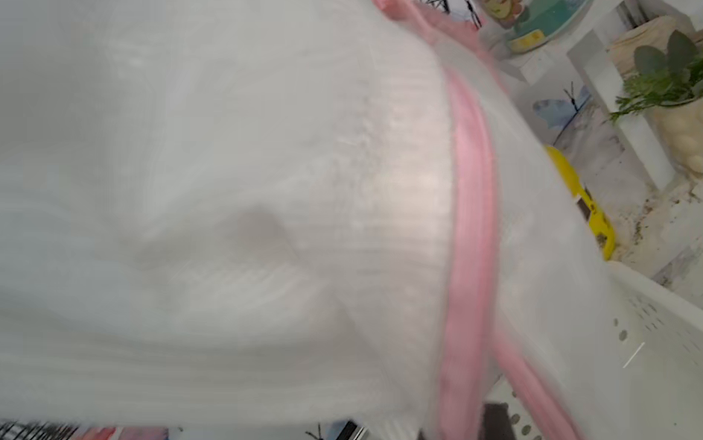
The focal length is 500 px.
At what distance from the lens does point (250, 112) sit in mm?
88

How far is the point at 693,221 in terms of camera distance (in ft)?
1.32

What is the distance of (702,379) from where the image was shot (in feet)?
1.08

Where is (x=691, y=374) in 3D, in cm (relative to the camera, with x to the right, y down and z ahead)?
(24.9, 10.7, 34.1)

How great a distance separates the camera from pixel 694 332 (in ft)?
0.96

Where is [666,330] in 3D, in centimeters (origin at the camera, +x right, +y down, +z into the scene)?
(22.8, 7.6, 33.7)

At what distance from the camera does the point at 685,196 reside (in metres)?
0.42

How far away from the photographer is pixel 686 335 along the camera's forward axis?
0.31m

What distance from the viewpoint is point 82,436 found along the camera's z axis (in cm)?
55.7

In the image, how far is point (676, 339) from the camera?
331 mm

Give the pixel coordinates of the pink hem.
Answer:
[469,230]
